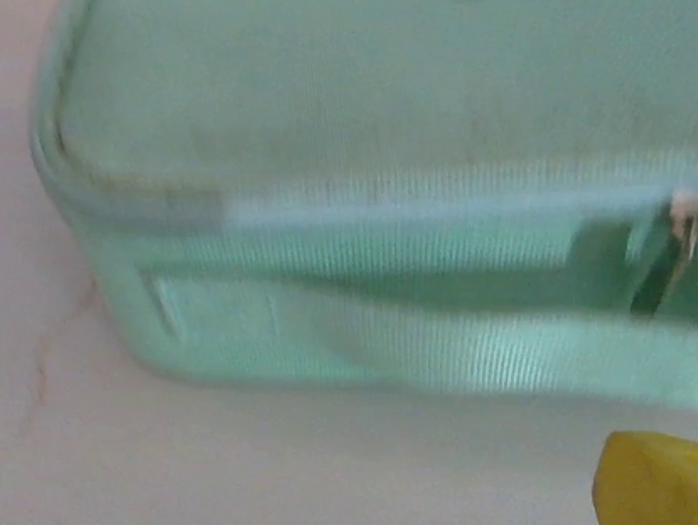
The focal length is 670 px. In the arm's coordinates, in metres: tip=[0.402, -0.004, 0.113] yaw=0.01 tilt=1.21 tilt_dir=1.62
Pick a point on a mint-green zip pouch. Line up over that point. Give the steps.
Mint-green zip pouch: pixel (418, 105)
Spot straight below the gripper: below the picture
Gap right in the picture ≈ 0.038 m
Gap up in the picture ≈ 0.086 m
Picture right, in the arm's axes = (cos(yaw), sin(yaw)) = (cos(0.01), sin(0.01)) = (1.000, 0.010)
Picture up, in the arm's axes = (-sin(yaw), cos(yaw)) = (-0.010, 1.000)
Move = gap right * picture right + gap up * picture up = 0.038 * (1.000, 0.010) + 0.086 * (-0.010, 1.000) = (0.037, 0.086) m
Target = tip + move = (0.402, -0.004) + (0.037, 0.086) = (0.439, 0.082) m
Distance to move = sqrt(0.037^2 + 0.086^2) = 0.094 m
Lined up to begin with (within 0.02 m)? 0.094 >= 0.02, so no
